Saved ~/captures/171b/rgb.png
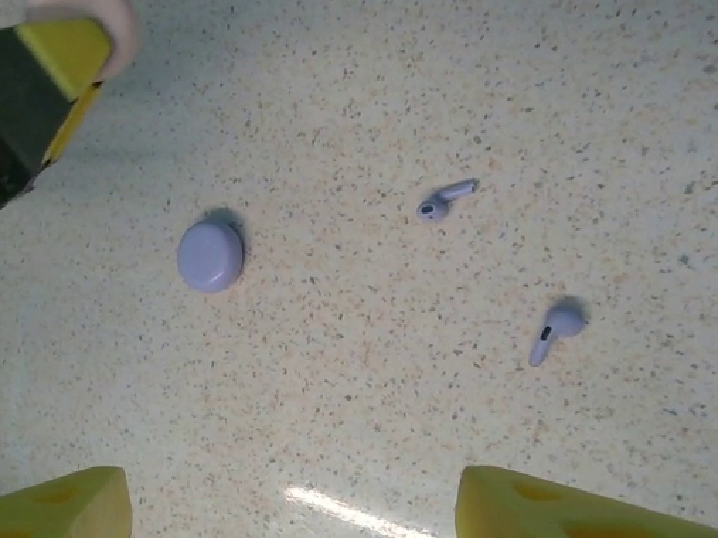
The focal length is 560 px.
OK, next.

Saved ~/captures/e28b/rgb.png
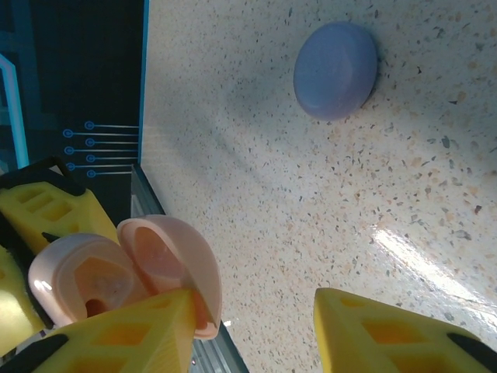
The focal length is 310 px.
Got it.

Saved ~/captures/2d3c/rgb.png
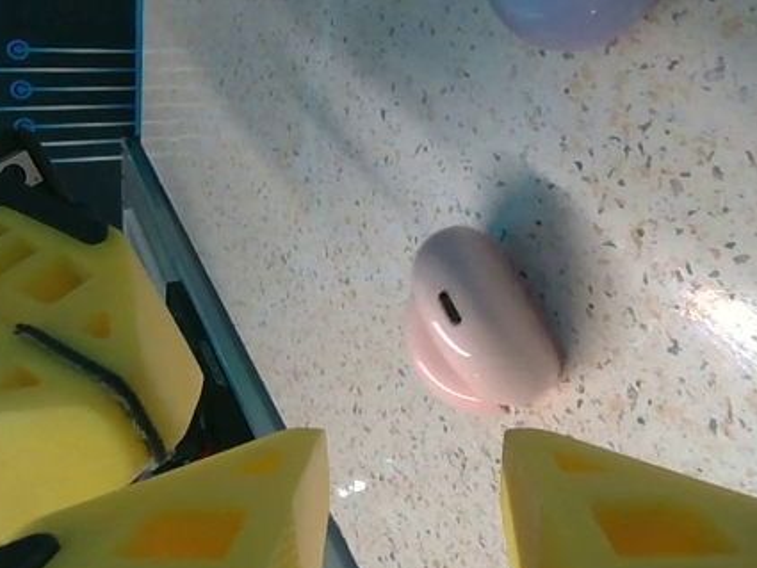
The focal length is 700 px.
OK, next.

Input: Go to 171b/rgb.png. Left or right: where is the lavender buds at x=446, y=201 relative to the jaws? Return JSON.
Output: {"value": "right"}
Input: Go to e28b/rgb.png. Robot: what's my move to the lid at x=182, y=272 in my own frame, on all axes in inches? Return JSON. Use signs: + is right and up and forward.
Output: {"right_in": -0.8, "up_in": 0.4, "forward_in": 0.1}
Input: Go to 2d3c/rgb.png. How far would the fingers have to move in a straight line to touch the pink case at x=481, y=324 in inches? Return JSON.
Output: {"value_in": 3.0}
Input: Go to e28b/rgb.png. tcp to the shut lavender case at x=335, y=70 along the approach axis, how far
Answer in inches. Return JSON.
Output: {"value_in": 3.5}
